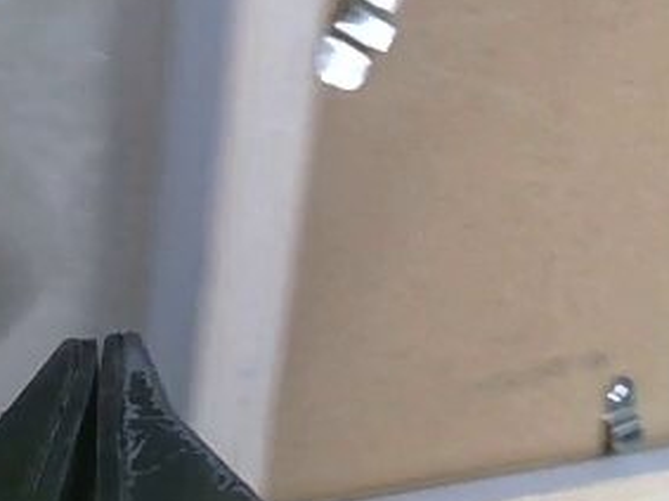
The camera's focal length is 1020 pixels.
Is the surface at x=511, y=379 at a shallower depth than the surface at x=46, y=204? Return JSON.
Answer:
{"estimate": false}
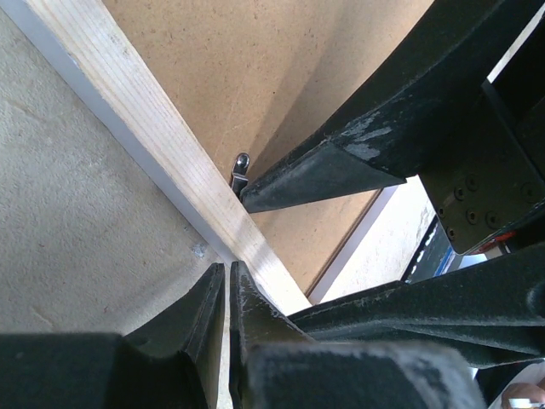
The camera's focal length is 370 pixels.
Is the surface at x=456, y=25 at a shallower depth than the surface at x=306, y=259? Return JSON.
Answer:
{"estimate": true}
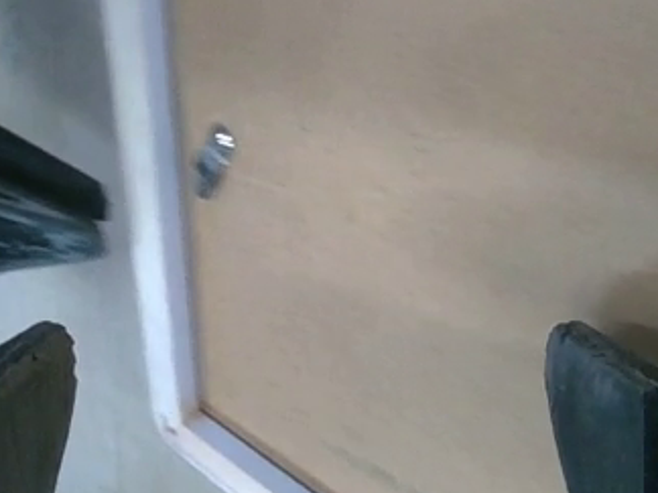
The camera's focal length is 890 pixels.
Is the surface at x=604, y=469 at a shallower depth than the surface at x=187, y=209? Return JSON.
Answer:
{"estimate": true}
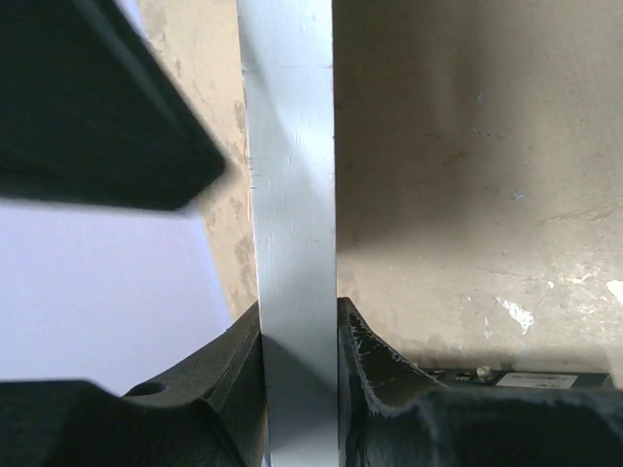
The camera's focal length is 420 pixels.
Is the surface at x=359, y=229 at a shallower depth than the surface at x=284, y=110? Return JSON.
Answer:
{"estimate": false}
